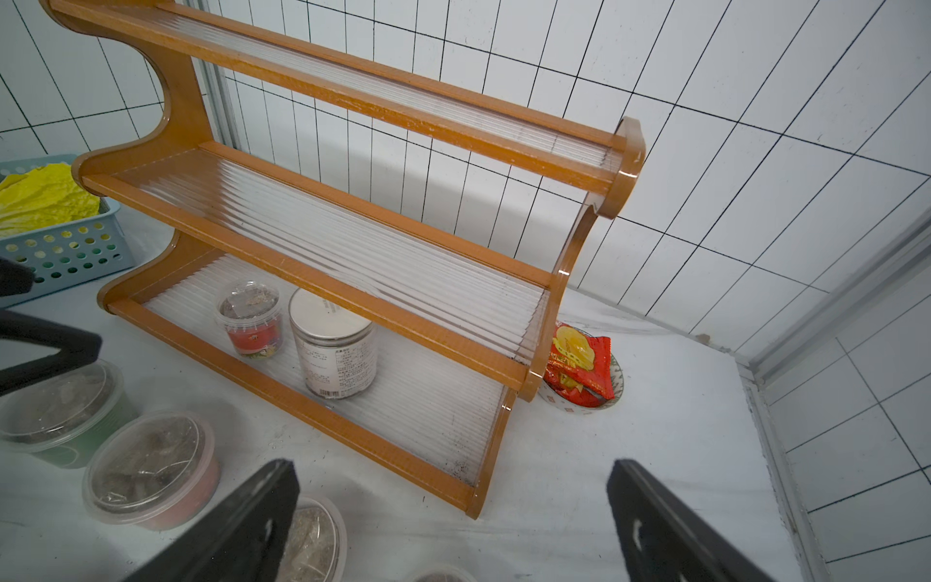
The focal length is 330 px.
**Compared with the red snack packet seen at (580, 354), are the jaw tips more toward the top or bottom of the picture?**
bottom

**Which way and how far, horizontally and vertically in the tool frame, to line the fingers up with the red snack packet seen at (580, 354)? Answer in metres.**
0.16 m right and 0.17 m down

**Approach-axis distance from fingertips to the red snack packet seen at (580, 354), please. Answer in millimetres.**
around 280 mm

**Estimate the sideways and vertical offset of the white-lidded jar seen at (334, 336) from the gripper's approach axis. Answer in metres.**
0.11 m left and 0.08 m down

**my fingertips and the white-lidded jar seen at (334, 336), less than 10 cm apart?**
nope

